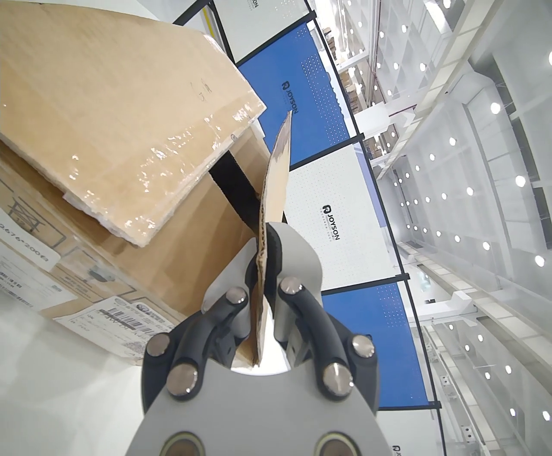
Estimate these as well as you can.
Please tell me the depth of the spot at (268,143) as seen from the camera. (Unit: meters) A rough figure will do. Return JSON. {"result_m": 2.4}
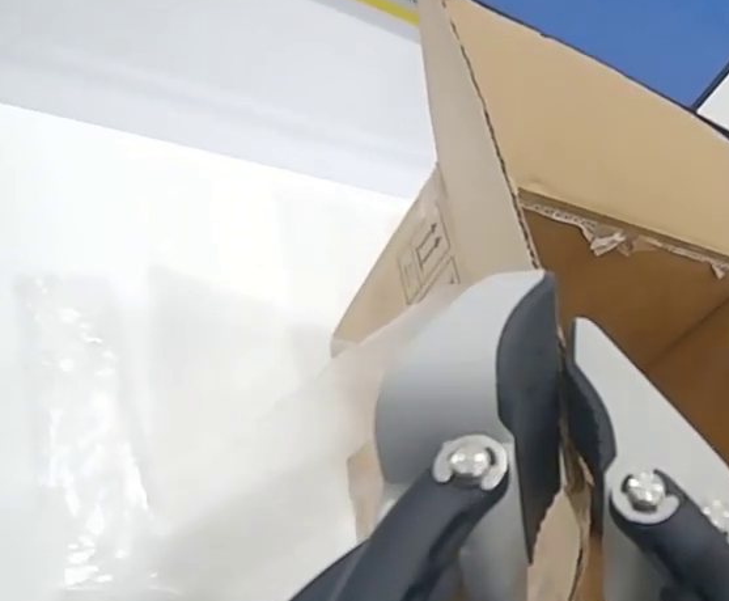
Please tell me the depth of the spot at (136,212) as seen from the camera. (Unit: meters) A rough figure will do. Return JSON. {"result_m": 0.5}
